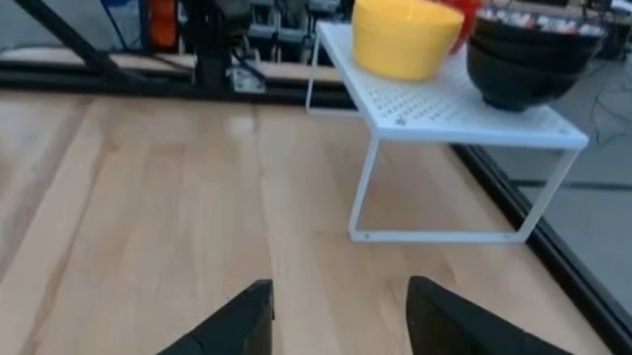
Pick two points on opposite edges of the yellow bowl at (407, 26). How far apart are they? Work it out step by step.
True span ≈ 10.4 cm
Edges: (353, 26), (450, 48)
Apparent span = √((450 − 353)² + (48 − 26)²) = 99 px
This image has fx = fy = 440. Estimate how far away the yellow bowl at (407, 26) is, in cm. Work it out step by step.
Distance = focal length × true span / apparent span = 440 × 10.4 / 99 = 46.2 cm
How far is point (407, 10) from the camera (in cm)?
49.3
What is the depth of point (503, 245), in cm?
49.2
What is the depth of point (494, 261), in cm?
46.9
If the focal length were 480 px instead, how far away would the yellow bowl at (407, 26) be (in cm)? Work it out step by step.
Distance = focal length × true span / apparent span = 480 × 10.4 / 99 = 50.4 cm
